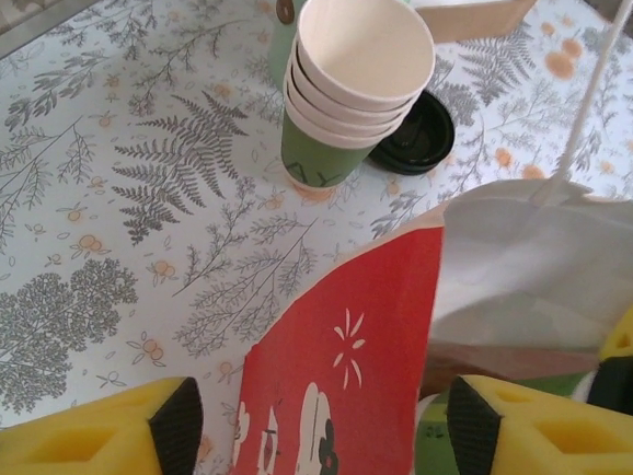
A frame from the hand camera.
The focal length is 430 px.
The point at 254,68 sits 42.2 cm from the camera.
Between the point at 54,441 and the point at 133,267, the object deeper in the scene is the point at 133,267.
The point at 522,439 appears at a camera distance of 6.3 cm.
The point at 12,298 appears at a camera distance of 30.9 cm.
The camera sees the point at 471,396 at a depth of 8.1 cm.
